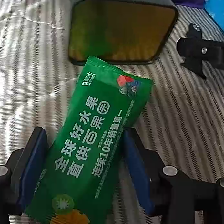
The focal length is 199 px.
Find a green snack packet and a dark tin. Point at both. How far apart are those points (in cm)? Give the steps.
Green snack packet: at (93, 149), depth ≈ 11.8 cm
Dark tin: at (117, 10), depth ≈ 12.3 cm
Difference in the image plane ≈ 9.0 cm
Depth difference = 12.3 - 11.8 = 0.5 cm
Distance = sqrt(difference in the image plane^2 + depth difference^2) = sqrt(9.0^2 + 0.5^2) = 9.0 cm
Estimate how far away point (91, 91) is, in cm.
14.2
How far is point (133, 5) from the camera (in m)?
0.121
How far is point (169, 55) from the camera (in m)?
0.185
